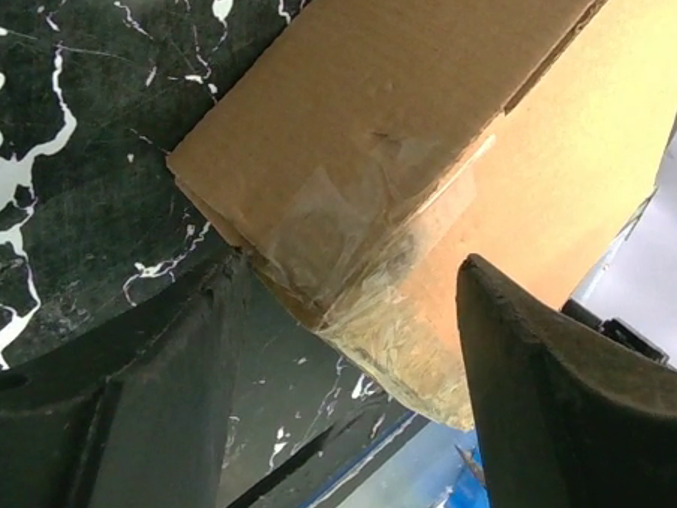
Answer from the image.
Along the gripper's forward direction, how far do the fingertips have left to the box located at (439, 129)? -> Close to 23 mm.
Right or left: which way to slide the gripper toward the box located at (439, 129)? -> Should be right.
